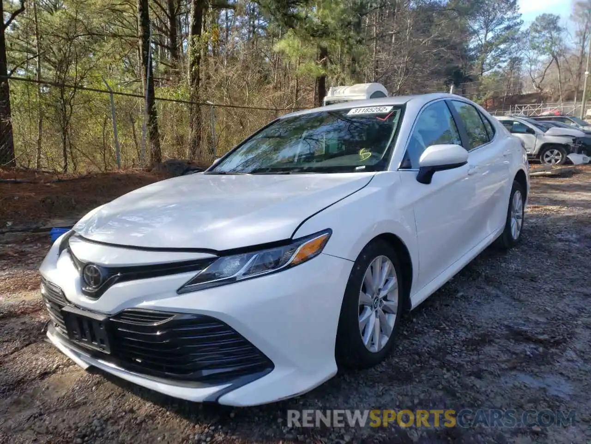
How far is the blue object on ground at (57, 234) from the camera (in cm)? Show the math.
Opposite edges: (51, 242), (70, 227)
Actual size ≈ 21.8 cm
Size in pixels = sqrt((70 - 51)^2 + (242 - 227)^2) = 24 px
Focal length ≈ 420 px
Distance from the camera = focal length * actual size / size in pixels = 420 * 21.8 / 24 = 381.5 cm
